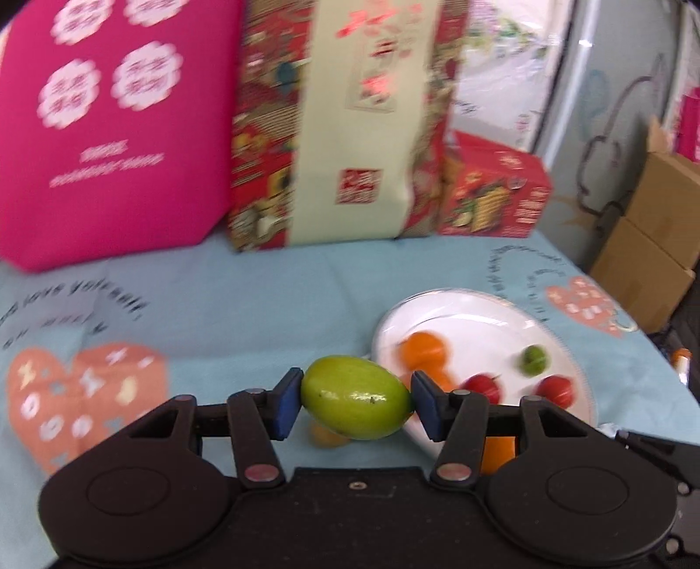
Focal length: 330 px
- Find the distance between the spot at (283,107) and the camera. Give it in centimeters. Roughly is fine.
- 24 centimeters
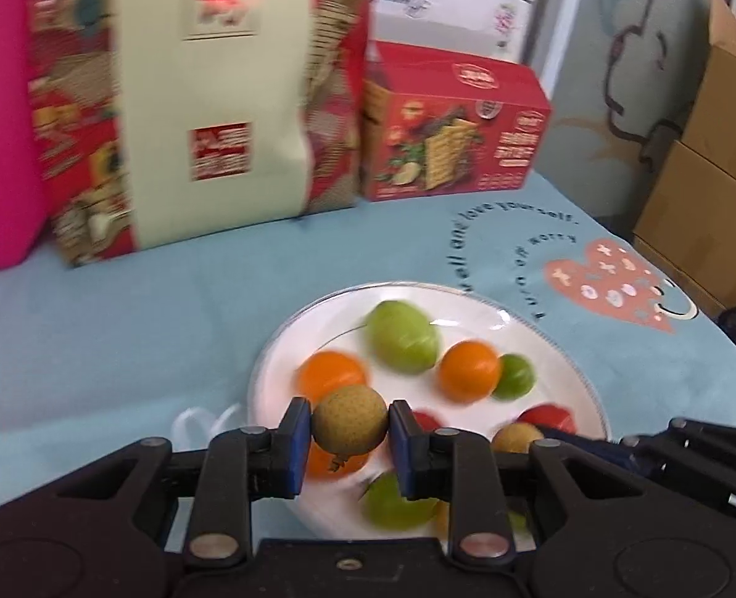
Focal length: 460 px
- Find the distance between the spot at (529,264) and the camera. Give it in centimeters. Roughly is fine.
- 40 centimeters
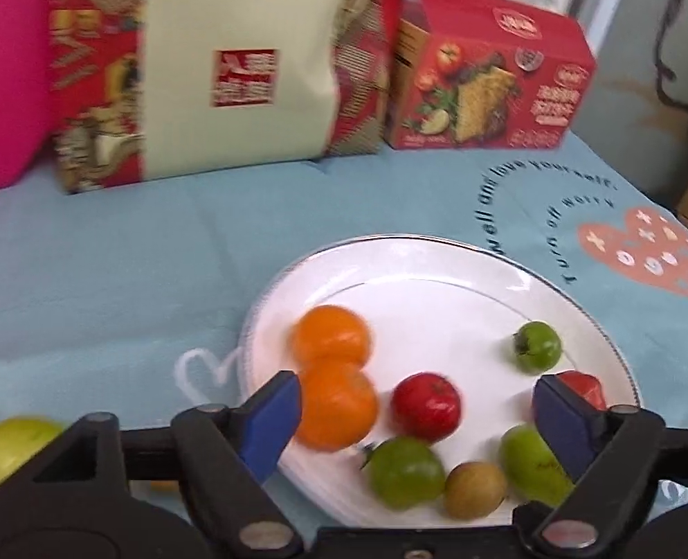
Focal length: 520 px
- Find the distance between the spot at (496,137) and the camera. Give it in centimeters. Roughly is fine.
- 47 centimeters
